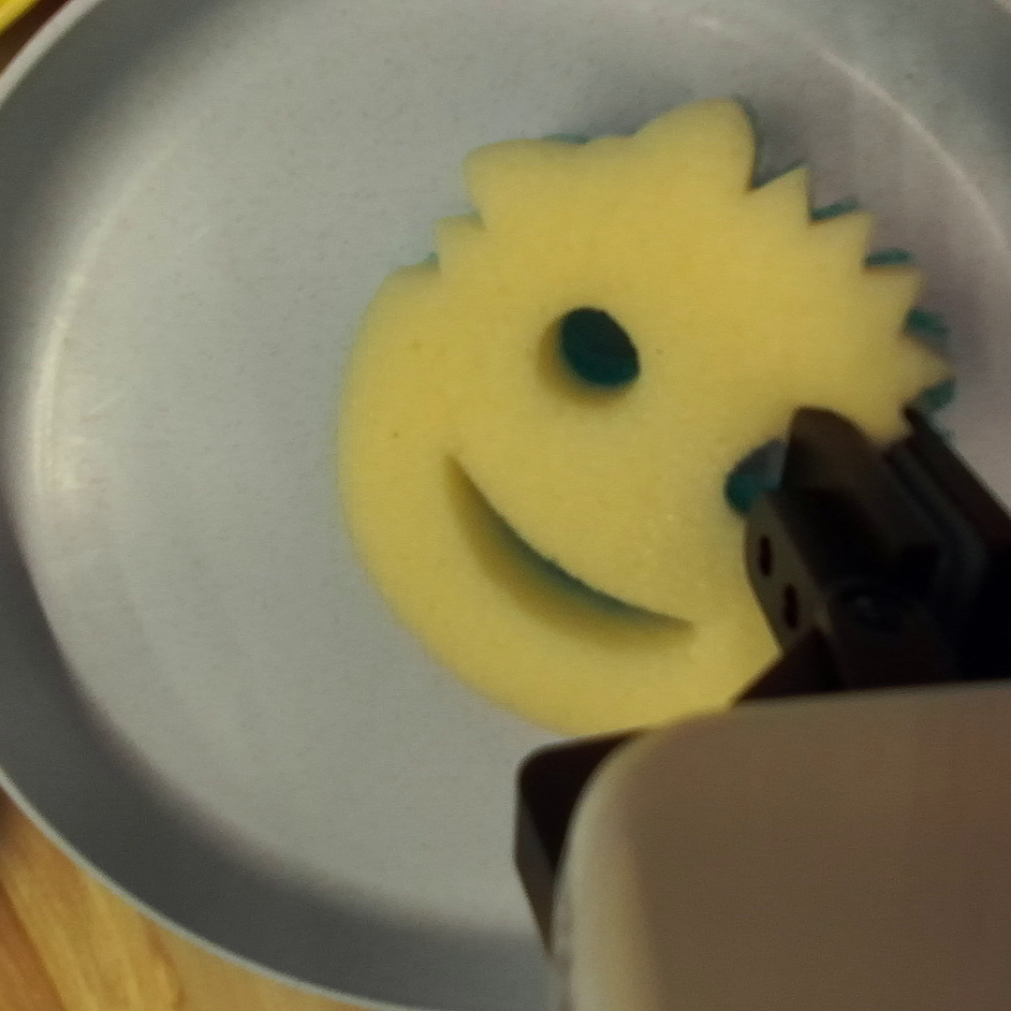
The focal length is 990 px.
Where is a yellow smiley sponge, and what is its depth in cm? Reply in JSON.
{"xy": [639, 310], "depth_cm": 14.8}
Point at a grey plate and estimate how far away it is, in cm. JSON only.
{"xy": [221, 725], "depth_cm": 23.3}
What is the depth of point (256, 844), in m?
0.24
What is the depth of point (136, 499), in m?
0.21
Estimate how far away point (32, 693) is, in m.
0.22
